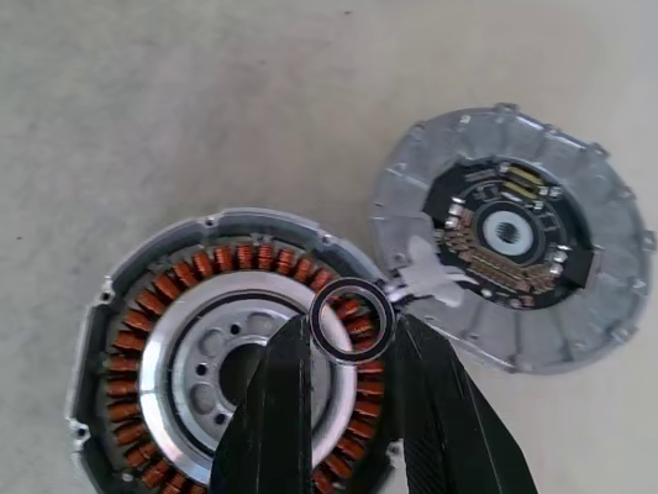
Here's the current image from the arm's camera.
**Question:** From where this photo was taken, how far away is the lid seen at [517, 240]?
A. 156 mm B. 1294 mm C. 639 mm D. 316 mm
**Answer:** A. 156 mm

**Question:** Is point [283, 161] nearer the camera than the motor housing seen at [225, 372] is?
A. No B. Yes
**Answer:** A. No

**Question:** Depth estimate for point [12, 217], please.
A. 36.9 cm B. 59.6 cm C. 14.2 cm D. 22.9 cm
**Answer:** C. 14.2 cm

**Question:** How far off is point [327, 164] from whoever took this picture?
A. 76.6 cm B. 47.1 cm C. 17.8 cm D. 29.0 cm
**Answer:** C. 17.8 cm

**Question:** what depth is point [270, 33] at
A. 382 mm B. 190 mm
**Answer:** B. 190 mm

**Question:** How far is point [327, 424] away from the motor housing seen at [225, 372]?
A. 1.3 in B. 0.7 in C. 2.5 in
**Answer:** A. 1.3 in

